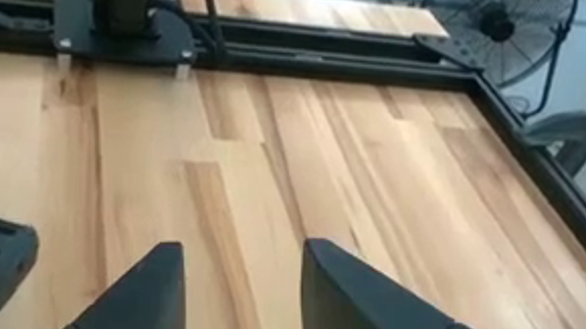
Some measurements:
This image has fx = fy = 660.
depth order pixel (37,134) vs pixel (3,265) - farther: Pixel (37,134)
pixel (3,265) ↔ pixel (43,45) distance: 33.7 centimetres
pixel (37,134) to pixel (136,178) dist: 8.6 centimetres
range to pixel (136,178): 47.4 centimetres
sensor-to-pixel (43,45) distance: 54.7 centimetres
